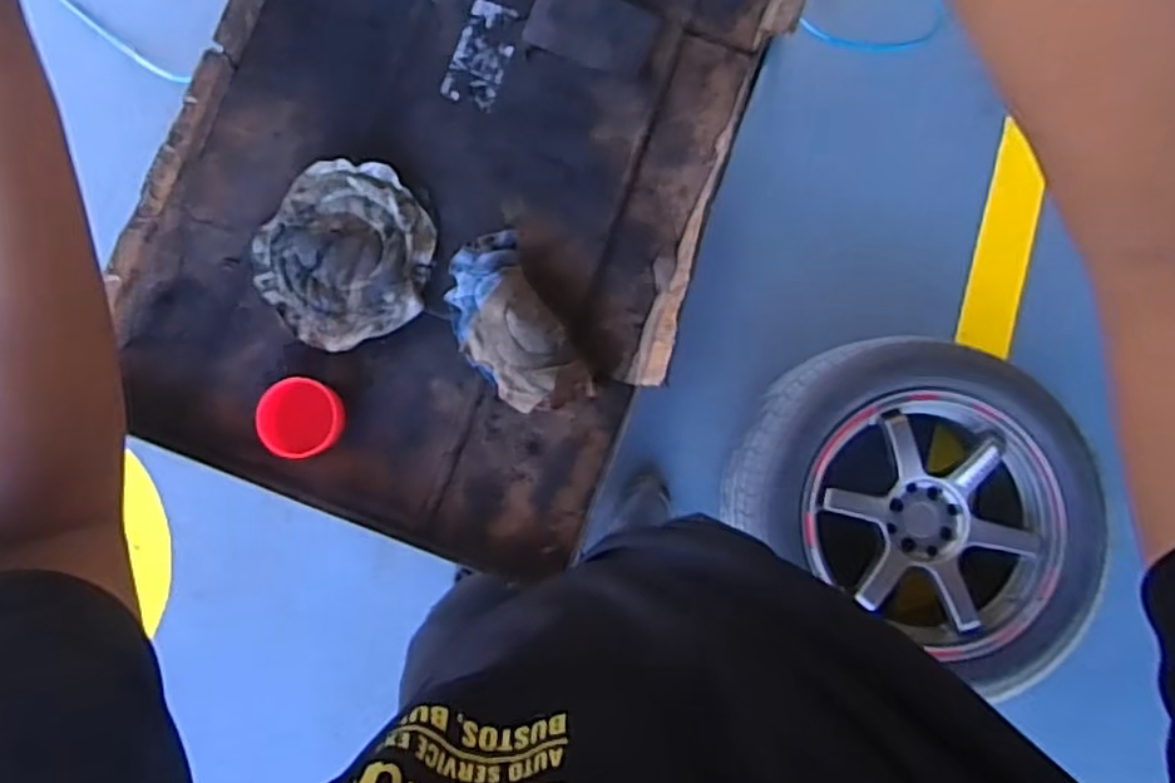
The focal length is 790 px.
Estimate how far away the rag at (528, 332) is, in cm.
69.7
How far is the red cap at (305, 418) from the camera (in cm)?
68.7
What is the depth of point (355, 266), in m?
0.699
